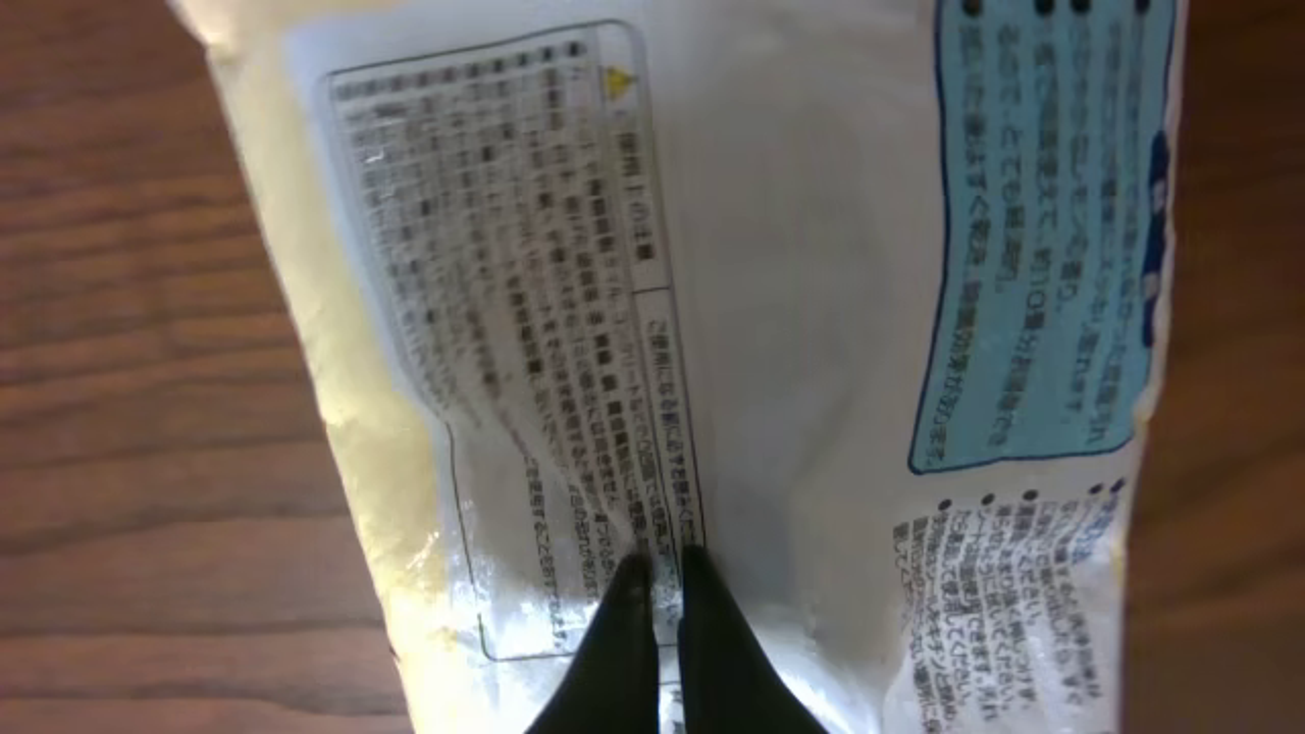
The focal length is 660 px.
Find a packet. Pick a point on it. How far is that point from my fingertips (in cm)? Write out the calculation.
Where the fingertips would meet: at (645, 607), depth: about 9.5 cm
Packet: at (722, 251), depth: about 11.5 cm
Ahead = object depth - fingertip depth = 11.5 - 9.5 = 2.0 cm
Right of the fingertips: about 1.3 cm
Down from the fingertips: about -5.4 cm
Total distance = sqrt(ahead^2 + right^2 + down^2) = sqrt(2.0^2 + 1.3^2 + (-5.4)^2) = 5.9 cm
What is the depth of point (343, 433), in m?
0.123
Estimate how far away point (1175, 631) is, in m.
0.138
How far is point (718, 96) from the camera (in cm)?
11.0
